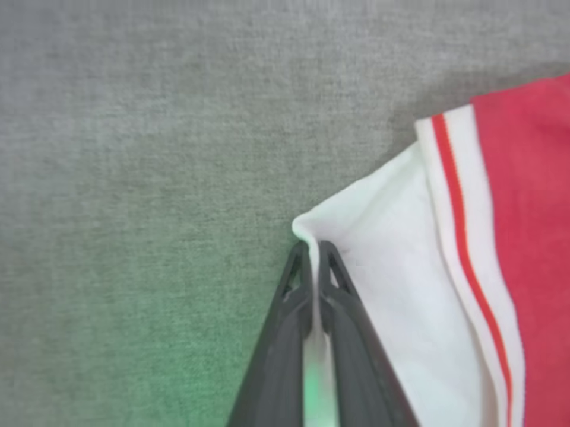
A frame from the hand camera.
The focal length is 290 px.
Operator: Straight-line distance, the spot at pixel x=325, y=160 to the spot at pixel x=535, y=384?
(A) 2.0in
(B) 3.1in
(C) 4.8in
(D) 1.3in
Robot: (C)
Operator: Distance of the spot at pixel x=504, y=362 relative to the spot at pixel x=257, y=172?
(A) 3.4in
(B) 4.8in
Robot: (B)
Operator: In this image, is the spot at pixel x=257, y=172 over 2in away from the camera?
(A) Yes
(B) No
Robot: (A)
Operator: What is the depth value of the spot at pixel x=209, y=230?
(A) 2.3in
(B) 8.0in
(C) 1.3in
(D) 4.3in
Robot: (D)
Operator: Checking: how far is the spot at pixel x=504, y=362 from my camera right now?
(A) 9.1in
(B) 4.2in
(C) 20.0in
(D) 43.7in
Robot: (B)
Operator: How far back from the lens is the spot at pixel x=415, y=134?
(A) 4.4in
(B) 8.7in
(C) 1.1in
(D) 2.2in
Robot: (A)
